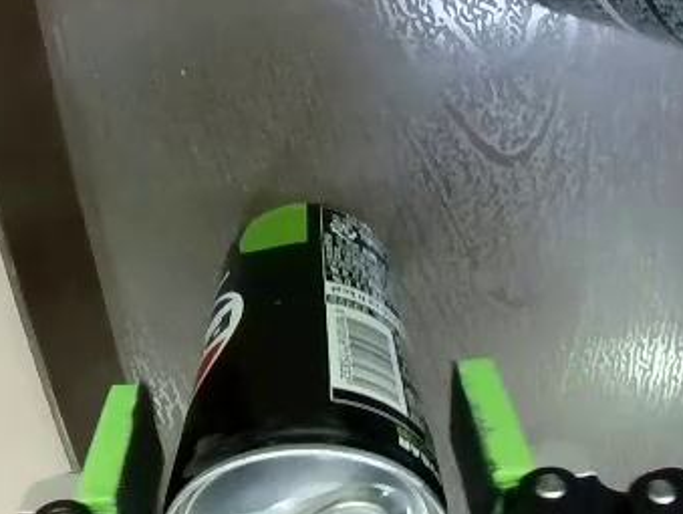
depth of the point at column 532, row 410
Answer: around 0.260 meters
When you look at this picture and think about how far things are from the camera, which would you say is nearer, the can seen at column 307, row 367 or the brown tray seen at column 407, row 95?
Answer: the can
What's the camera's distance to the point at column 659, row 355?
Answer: around 0.254 meters
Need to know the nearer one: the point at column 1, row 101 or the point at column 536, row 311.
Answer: the point at column 1, row 101
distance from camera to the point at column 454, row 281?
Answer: around 0.235 meters
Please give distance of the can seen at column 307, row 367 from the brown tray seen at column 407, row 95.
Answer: around 0.104 meters
